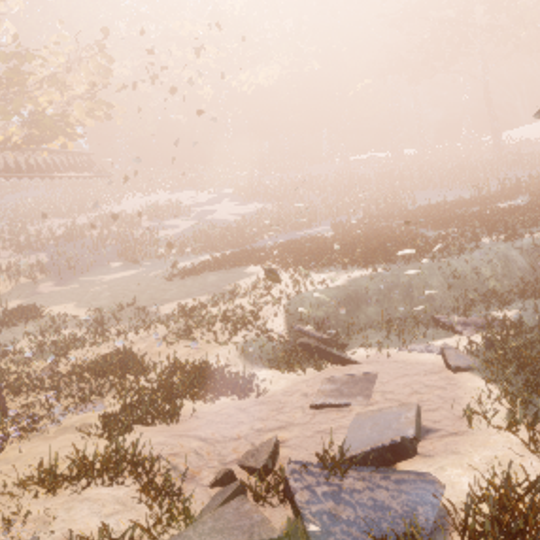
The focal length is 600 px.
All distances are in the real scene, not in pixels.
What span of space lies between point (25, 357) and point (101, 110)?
1882 cm

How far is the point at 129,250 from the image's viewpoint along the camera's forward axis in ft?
122

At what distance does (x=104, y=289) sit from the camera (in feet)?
88.5

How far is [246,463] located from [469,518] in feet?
10.6

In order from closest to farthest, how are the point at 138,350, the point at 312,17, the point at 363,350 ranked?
the point at 363,350 → the point at 138,350 → the point at 312,17

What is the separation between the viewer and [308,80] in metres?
67.2

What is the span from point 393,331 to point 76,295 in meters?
17.7

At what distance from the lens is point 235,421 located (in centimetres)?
1065

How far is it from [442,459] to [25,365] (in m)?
12.3

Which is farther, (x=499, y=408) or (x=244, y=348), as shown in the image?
(x=244, y=348)

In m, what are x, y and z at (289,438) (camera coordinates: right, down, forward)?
(0.28, 2.64, 9.50)

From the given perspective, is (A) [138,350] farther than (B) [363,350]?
Yes

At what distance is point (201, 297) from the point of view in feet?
70.4

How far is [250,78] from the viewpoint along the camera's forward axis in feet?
231

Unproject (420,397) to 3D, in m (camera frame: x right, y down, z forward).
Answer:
(2.45, 2.11, 10.21)

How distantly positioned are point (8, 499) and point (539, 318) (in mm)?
10421

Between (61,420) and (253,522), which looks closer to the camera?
(253,522)

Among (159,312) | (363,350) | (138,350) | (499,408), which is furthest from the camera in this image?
(159,312)

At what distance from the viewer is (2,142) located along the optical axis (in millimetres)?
33790

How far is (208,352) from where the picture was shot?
14.7 meters

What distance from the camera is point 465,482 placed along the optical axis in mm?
7359

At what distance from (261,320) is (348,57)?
189ft

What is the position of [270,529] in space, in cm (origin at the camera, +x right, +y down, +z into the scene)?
(-1, 260, 608)
